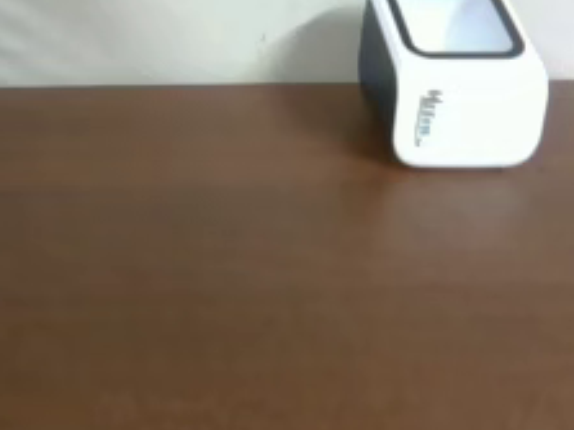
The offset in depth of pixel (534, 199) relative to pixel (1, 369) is 19.0 cm.
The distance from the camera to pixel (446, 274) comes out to 45.7 cm.
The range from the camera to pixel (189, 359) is 37.2 cm.
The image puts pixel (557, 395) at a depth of 38.8 cm.
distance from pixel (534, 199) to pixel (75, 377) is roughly 30.7 cm
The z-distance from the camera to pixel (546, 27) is 68.3 cm.
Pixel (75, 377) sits 35.0 cm from the camera.
